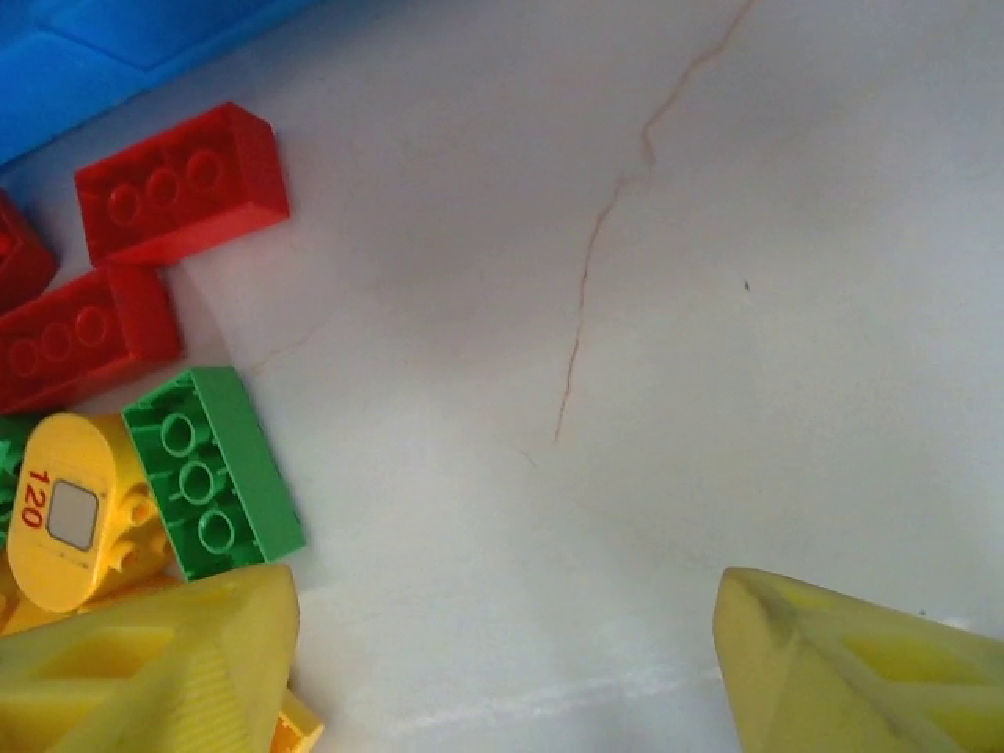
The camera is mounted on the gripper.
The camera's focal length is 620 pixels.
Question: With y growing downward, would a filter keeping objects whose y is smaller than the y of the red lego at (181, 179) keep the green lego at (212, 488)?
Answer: No

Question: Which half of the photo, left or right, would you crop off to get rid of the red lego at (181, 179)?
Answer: Left

